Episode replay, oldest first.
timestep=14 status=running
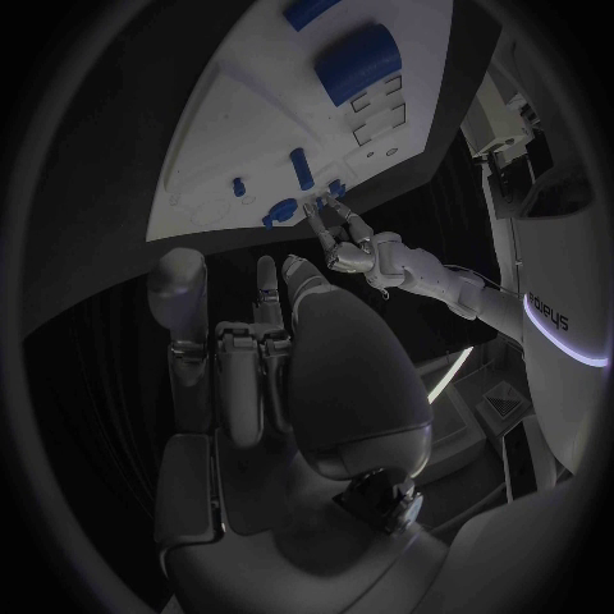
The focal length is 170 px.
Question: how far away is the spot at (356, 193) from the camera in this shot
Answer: About 0.436 m.

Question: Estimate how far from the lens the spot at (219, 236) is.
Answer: About 0.318 m.

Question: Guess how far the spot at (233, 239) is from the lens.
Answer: About 0.381 m.

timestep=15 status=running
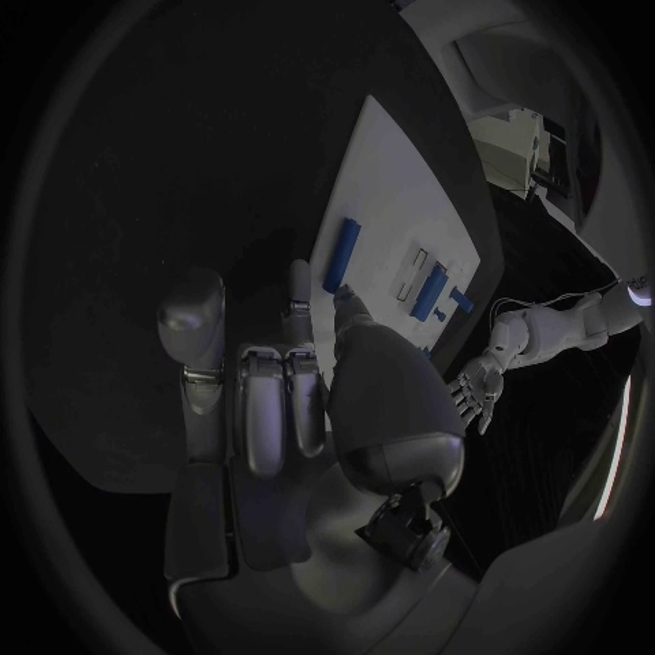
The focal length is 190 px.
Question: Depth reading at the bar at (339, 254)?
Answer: About 0.138 m.

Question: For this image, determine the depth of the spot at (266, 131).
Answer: About 0.081 m.

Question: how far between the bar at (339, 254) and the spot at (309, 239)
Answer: About 0.025 m.

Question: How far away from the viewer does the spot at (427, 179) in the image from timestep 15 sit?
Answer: About 0.150 m.

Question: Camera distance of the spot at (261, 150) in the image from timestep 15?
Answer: About 0.086 m.

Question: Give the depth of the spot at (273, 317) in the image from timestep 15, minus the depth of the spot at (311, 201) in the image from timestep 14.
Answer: -0.202 m.

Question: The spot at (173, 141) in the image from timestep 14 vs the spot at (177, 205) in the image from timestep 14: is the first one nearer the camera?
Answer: Yes.

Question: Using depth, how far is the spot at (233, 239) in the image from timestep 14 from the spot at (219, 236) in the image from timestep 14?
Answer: About 0.064 m.

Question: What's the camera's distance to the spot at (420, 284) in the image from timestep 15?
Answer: About 0.211 m.

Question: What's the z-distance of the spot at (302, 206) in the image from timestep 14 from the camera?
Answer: About 0.369 m.

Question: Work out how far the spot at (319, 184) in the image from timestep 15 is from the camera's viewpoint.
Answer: About 0.113 m.

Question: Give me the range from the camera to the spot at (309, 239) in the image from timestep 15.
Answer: About 0.131 m.

